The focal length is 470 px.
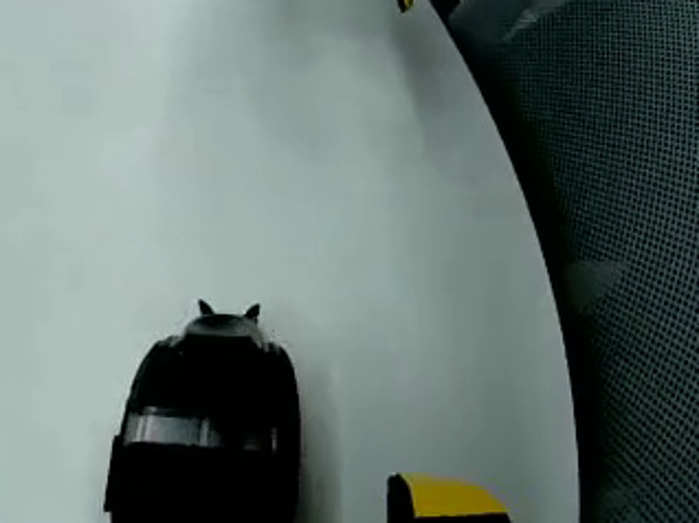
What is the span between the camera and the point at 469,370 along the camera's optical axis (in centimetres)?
20.8

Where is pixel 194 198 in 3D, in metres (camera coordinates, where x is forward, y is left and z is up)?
(0.222, 0.076, 0.031)

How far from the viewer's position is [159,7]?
0.999 ft

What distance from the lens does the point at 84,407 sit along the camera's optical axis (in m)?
0.163

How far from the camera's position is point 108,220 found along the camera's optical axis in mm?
207

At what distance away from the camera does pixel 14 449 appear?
0.146 metres

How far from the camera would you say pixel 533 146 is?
306 mm

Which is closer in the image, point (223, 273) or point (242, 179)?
point (223, 273)

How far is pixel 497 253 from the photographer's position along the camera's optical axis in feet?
0.798

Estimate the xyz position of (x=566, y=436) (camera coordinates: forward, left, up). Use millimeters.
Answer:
(202, -111, -82)

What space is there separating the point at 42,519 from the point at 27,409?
0.049 metres

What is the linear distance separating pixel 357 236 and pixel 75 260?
13.7cm

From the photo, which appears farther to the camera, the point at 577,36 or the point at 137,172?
the point at 577,36

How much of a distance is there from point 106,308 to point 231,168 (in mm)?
98

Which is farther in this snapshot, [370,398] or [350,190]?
[350,190]

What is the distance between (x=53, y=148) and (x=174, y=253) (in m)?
0.106

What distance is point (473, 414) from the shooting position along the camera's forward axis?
19.9 cm
